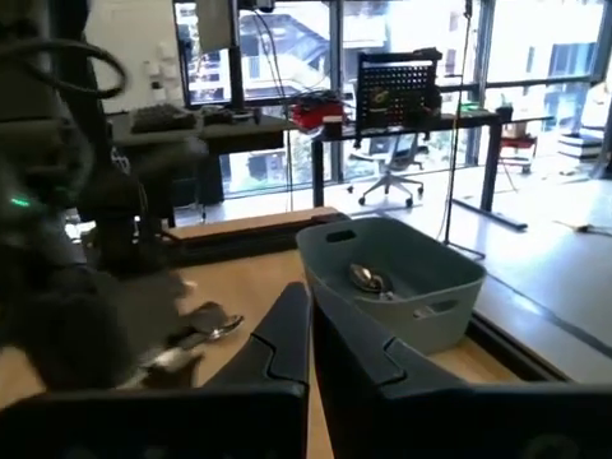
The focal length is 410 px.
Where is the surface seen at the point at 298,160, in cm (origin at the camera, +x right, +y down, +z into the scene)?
(-6.5, -59.5, 354.7)

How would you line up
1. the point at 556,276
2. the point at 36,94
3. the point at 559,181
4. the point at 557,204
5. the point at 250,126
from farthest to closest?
the point at 559,181, the point at 557,204, the point at 556,276, the point at 250,126, the point at 36,94

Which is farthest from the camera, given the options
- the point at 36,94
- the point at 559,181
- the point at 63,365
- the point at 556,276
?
the point at 559,181

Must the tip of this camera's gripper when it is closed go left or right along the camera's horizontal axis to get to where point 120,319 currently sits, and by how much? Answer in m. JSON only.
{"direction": "left", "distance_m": 0.106}

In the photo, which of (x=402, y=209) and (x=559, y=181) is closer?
(x=402, y=209)

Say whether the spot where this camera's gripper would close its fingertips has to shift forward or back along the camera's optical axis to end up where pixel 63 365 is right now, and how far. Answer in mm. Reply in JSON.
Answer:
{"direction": "forward", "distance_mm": 106}

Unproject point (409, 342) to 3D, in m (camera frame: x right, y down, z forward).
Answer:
(0.098, 0.107, 0.398)

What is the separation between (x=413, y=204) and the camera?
11.923 feet

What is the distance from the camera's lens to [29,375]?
39.5 centimetres

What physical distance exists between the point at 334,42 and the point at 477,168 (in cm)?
175.2

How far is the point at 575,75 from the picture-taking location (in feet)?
15.01

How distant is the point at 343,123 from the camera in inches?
100.62

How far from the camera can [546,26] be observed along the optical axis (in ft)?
14.12

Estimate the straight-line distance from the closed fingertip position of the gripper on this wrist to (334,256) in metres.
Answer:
0.45

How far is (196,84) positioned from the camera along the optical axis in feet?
10.14

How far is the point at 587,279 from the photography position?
2.36 meters

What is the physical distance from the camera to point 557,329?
194.8cm

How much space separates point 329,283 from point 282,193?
321.5cm

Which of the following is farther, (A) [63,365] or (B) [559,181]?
(B) [559,181]

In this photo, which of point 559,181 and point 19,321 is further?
point 559,181

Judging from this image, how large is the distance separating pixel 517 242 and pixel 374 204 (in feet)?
3.88

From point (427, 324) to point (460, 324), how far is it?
0.04 meters

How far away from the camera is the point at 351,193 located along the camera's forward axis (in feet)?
12.28

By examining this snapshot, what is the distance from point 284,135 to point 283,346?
1049 millimetres

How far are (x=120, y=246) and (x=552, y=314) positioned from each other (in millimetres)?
2117

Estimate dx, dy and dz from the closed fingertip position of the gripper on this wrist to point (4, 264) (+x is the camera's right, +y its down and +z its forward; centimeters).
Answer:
(-14.3, -0.2, 7.2)

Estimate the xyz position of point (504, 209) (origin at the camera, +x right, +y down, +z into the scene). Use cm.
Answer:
(160.3, -16.0, 345.6)
